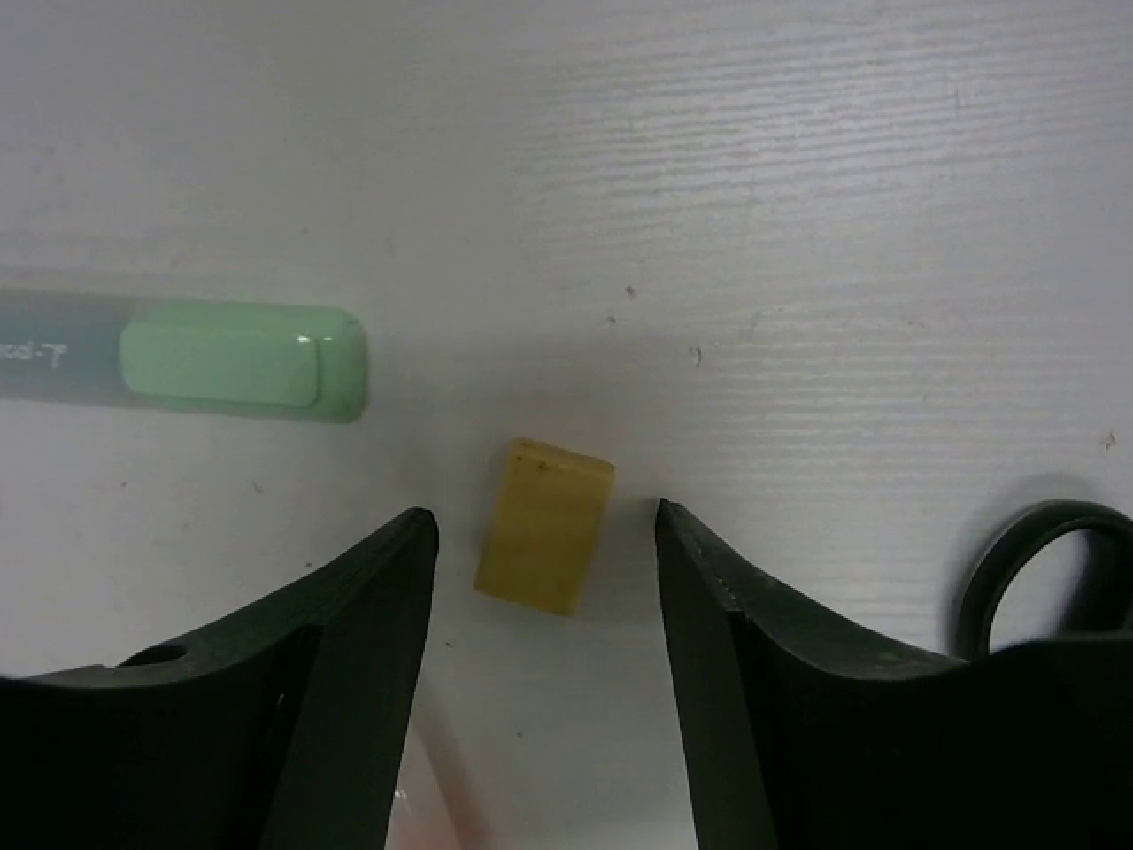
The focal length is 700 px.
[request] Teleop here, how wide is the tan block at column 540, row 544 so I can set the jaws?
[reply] 2.2 cm
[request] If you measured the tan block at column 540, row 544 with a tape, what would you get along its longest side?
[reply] 3.4 cm
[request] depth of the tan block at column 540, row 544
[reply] 14.5 cm
